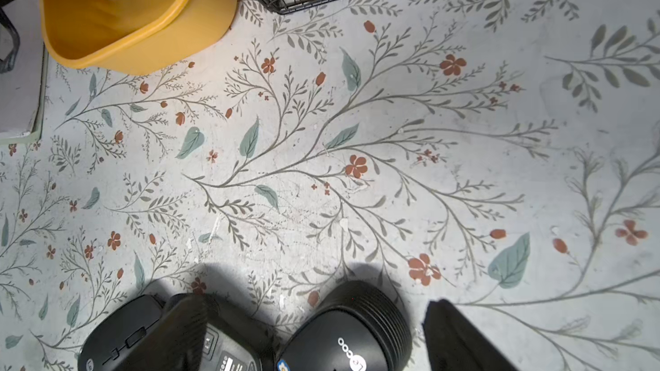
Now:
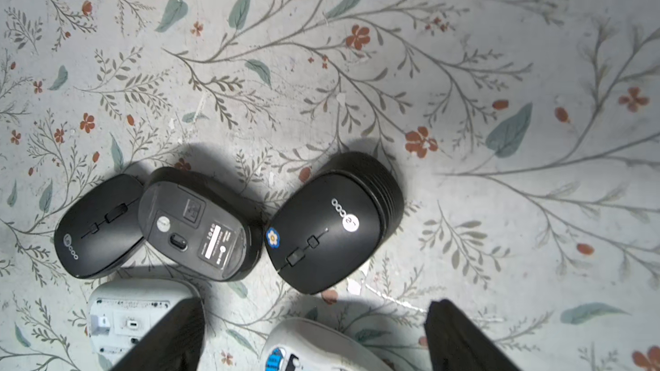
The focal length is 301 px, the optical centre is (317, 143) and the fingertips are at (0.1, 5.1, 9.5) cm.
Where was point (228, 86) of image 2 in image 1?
[240, 210]
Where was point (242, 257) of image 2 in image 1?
out of view
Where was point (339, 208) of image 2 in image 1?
[345, 348]
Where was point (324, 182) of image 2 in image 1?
[329, 319]
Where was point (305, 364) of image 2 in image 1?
out of view
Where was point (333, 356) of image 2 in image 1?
out of view
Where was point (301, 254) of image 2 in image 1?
out of view
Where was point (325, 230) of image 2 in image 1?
[334, 370]
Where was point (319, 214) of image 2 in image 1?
[326, 353]
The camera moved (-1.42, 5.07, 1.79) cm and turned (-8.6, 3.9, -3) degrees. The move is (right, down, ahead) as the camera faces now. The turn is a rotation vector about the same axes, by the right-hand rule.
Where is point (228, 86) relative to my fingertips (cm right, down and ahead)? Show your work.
In image 1: (240, 210)
Lens distortion: small, but non-square pixels can throw off triangulation
Depth ≈ 23.1 cm
Right of the camera ≈ -6.8 cm
Down from the camera ≈ -4.0 cm
Offset = (right, down, depth) − fingertips = (-6.8, -4.0, 23.1) − (0.1, 5.1, 9.5) = (-6.9, -9.1, 13.6) cm
Between the fingers? no
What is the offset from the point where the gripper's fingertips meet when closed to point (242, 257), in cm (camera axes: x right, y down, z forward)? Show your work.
In image 1: out of view, so can't triangulate
Depth ≈ 20.3 cm
Right of the camera ≈ -5.0 cm
Down from the camera ≈ 7.2 cm
Offset = (right, down, depth) − fingertips = (-5.0, 7.2, 20.3) − (0.1, 5.1, 9.5) = (-5.1, 2.1, 10.8) cm
Between the fingers? no
